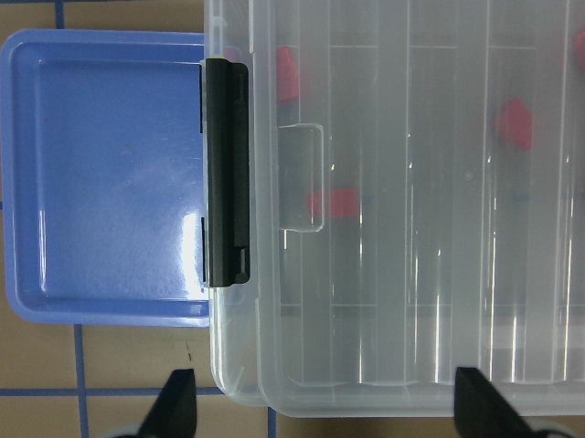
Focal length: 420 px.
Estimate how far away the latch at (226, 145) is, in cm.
32.9
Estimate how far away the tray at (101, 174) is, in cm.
48.3
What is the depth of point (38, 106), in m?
0.496
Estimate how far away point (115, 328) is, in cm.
52.0
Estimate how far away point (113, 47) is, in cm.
47.8
